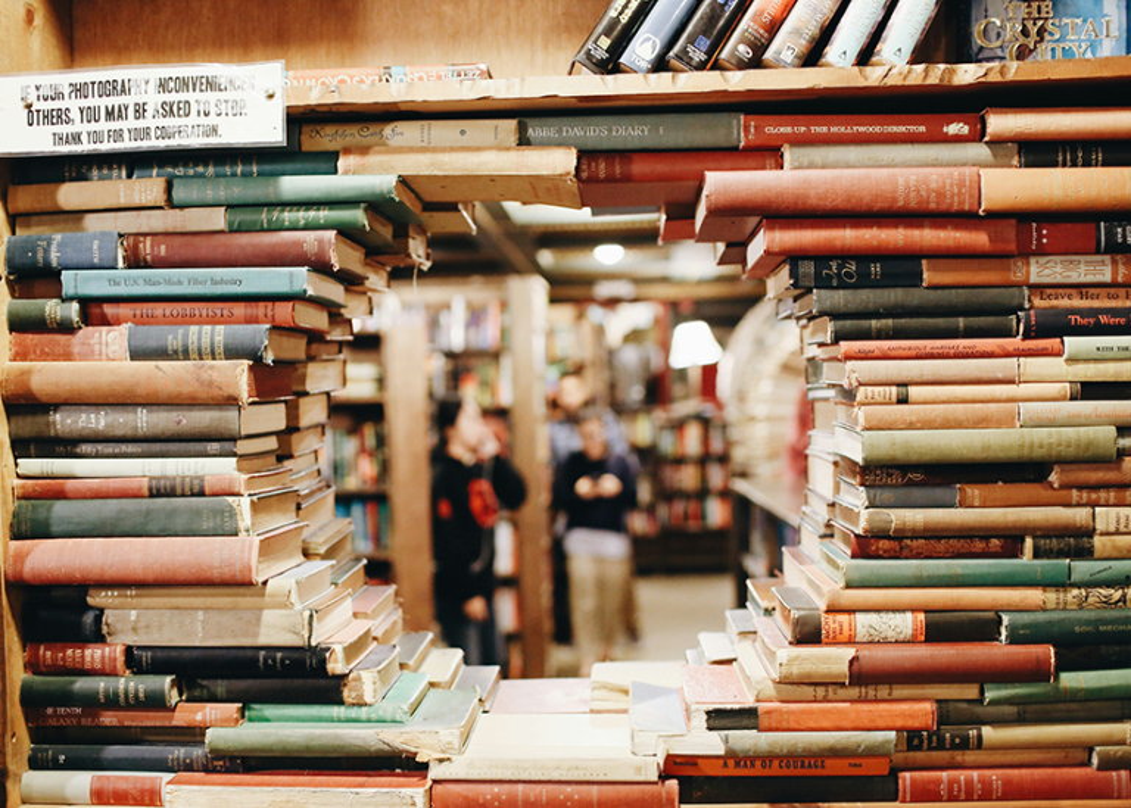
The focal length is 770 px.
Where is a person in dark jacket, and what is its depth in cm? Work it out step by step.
Position in the image: (467, 526)
Edges: (467, 399), (470, 664)
Apparent size = √((470 − 467)² + (664 − 399)²) = 265 px
Actual size ≈ 148.1 cm
Distance = focal length × actual size ÷ apparent size = 770 × 148.1 ÷ 265 = 430.3 cm
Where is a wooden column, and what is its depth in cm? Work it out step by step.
Position in the image: (408, 470)
Edges: (402, 325), (417, 629)
Apparent size = √((417 − 402)² + (629 − 325)²) = 304 px
Actual size ≈ 171.5 cm
Distance = focal length × actual size ÷ apparent size = 770 × 171.5 ÷ 304 = 434.4 cm
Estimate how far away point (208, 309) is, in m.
1.730
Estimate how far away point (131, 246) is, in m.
1.748
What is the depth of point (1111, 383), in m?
1.686
